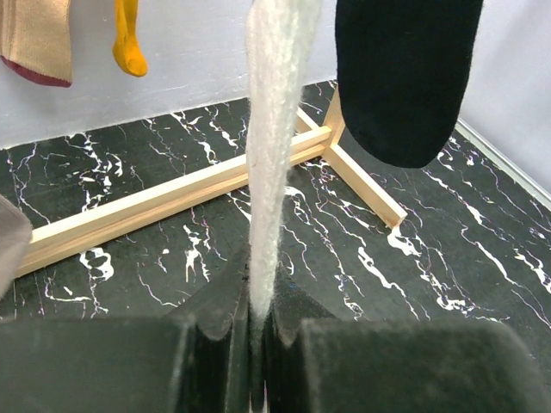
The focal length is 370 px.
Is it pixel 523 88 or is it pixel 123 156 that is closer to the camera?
pixel 123 156

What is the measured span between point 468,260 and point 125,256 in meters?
0.370

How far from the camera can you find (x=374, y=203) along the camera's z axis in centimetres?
43.9

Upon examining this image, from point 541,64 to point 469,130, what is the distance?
0.123 m

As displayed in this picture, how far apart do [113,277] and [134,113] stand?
0.225m

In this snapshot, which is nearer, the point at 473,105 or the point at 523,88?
the point at 523,88

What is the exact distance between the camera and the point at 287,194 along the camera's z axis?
437 millimetres

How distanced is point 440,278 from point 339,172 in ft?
0.549

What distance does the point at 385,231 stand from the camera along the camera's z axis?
1.409ft

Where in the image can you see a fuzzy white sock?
(274, 128)

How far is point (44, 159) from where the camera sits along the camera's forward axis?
0.401 meters

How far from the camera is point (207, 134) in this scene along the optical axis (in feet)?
1.562

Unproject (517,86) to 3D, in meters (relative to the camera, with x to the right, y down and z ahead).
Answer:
(0.363, -0.180, 0.566)

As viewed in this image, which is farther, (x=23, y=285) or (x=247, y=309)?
(x=23, y=285)

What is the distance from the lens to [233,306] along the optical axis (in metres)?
0.085

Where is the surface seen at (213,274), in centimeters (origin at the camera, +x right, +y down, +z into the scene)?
(-5.9, 6.6, 35.5)

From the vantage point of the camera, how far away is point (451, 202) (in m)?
0.479

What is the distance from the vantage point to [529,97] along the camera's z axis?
559 millimetres
